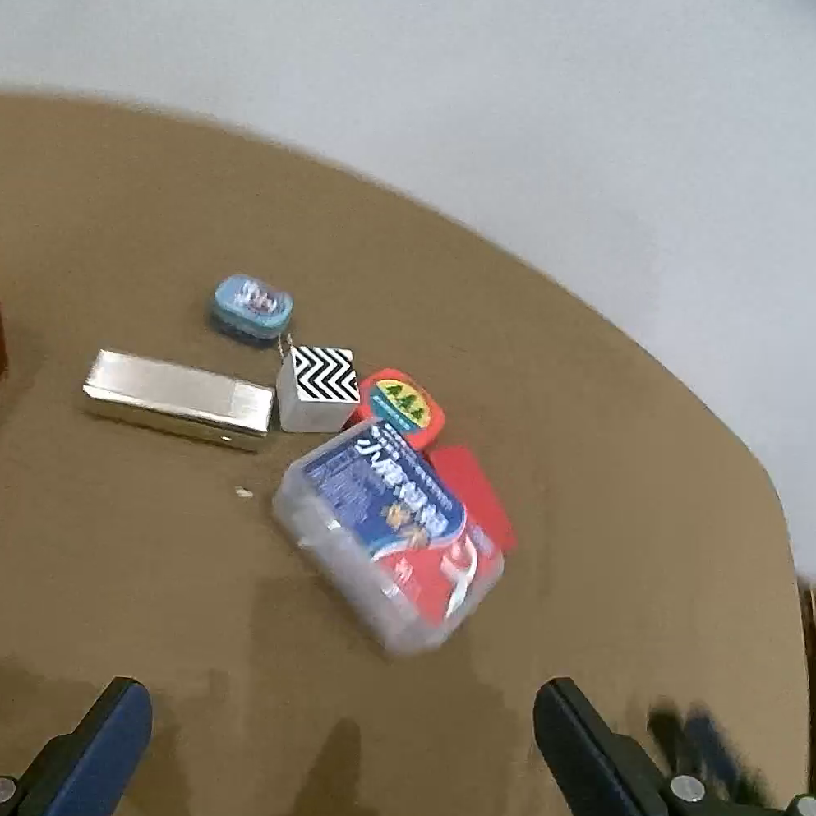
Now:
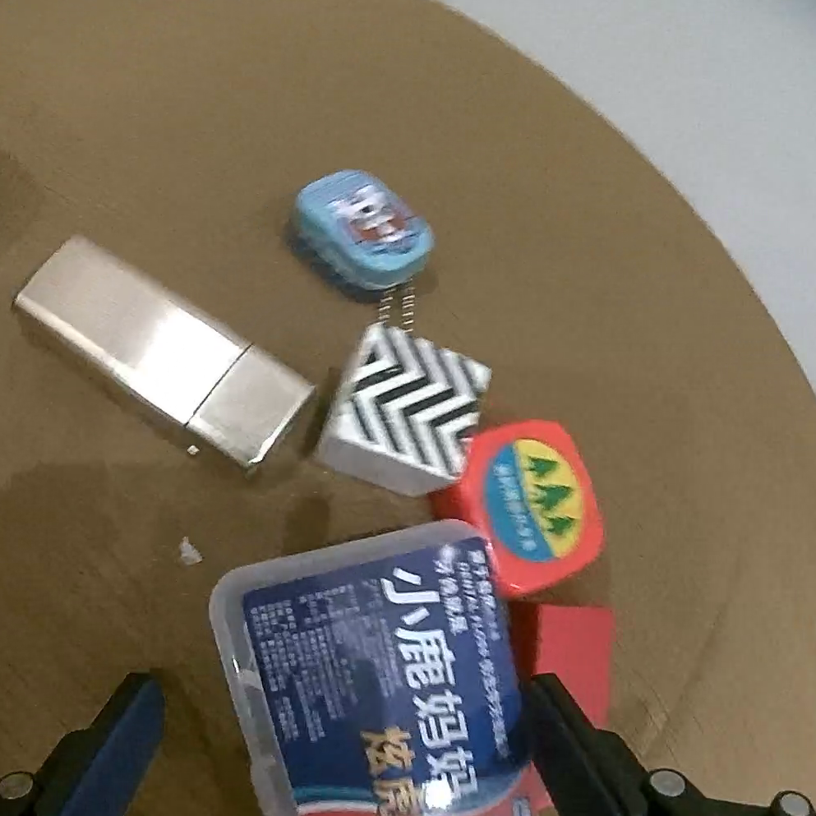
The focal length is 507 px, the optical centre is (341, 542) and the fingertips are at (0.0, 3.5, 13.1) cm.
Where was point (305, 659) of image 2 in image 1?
[342, 486]
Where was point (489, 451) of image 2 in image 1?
[367, 390]
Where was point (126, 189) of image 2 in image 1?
[100, 321]
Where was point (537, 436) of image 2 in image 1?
[386, 377]
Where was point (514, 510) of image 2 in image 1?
[392, 413]
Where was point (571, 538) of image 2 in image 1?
[426, 417]
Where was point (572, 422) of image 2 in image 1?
[399, 364]
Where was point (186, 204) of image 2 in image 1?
[144, 321]
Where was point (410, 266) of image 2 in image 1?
[286, 319]
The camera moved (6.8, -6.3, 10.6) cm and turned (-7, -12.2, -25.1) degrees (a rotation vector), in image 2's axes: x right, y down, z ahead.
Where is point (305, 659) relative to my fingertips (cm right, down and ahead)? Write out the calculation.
Match in image 1: (342, 486)
Lens distortion: small
Without the rotation = (342, 486) rotated by (7, 12.2, 25.1) degrees = (489, 452)
Disparity in y = 452 − 659 = -207 px
Pixels from centre = 452 − 542 = -90 px
Depth = (focal length × move down − pixels from centre × move ahead) / disparity = (507 × (-6.3) − (-90) × 10.6) / (-207) = (-3194.1 − (-954)) / (-207) = -2240.1 / (-207) = 10.8 cm
Right of the camera = (x − centre x) × depth / focal length = (305 − 341) × 10.8 / 507 = -0.8 cm
Down from the camera = (y − centre y) × depth / focal length = (659 − 542) × 10.8 / 507 = 2.5 cm
Offset = (right, down, depth) − fingertips = (-0.8, 2.5, 10.8) − (0.0, 3.5, 13.1) = (-0.8, -1.0, -2.3) cm
Would the fingertips close on that exact spot? maybe
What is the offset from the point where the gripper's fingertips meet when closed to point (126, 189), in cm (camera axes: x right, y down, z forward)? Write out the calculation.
Match in image 1: (100, 321)
Lens distortion: too large to triangulate
Estimated depth ≈ 14.5 cm
Right of the camera ≈ -8.2 cm
Down from the camera ≈ -13.4 cm
Offset = (right, down, depth) − fingertips = (-8.2, -13.4, 14.5) − (0.0, 3.5, 13.1) = (-8.2, -16.9, 1.4) cm
Would the fingertips close on that exact spot? no
